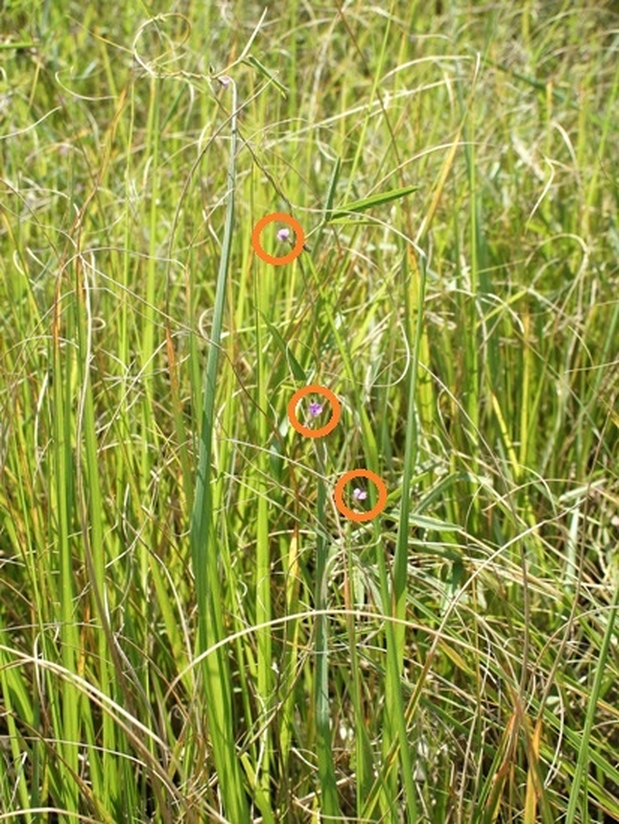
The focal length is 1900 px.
the green leaf at (370, 203) camera distance (centimetres): 121
true distance the spot at pixel (108, 475) to the spot at pixel (538, 322) (centimetres): 49
depth reading for the spot at pixel (538, 322) (centimetres): 173
3D distance between the spot at pixel (450, 385) and the green leaf at (370, 203) (centimetres): 42
depth reading for the spot at pixel (108, 475) (centimetres): 142
